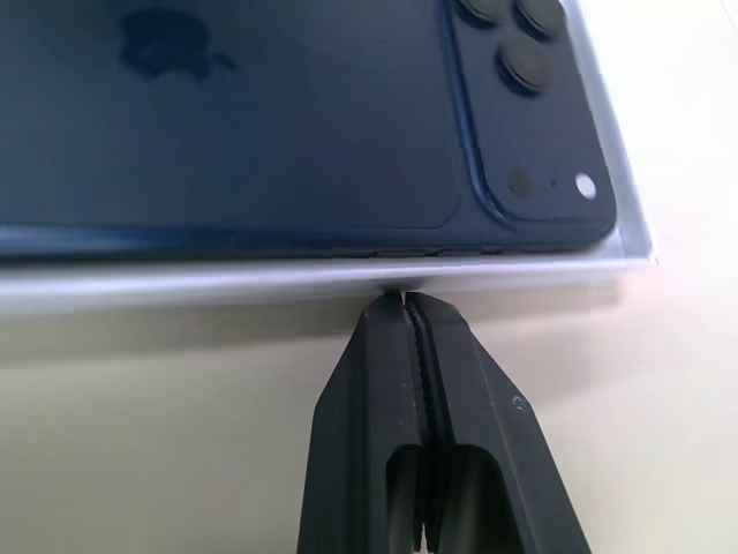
**How far does the camera sit from the spot at pixel x=423, y=51?**
approximately 10.3 centimetres

**So is the spot at pixel x=626, y=313 further from the camera than 28 centimetres, would you say? Yes or no?**
no

**Which one is deeper in the image, the spot at pixel x=494, y=53 or the spot at pixel x=341, y=380?**
the spot at pixel x=494, y=53

**Need depth of the white box at pixel x=323, y=278 from the camera.**
approximately 8.4 centimetres

**The spot at pixel x=514, y=236 and the white box at pixel x=323, y=278: distance?**
approximately 4.4 centimetres

